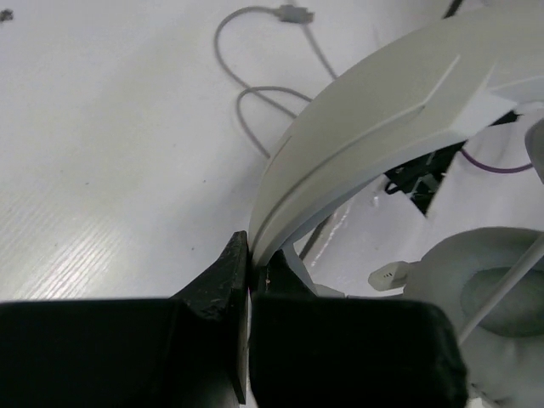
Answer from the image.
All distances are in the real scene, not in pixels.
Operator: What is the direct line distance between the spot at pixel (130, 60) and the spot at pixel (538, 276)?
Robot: 39cm
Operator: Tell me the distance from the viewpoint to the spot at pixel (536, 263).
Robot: 18cm
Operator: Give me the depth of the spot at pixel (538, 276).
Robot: 17cm
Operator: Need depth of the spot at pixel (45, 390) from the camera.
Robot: 3cm
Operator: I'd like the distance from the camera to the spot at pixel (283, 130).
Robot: 41cm
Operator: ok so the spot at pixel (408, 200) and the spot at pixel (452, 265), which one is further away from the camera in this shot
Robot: The spot at pixel (408, 200)
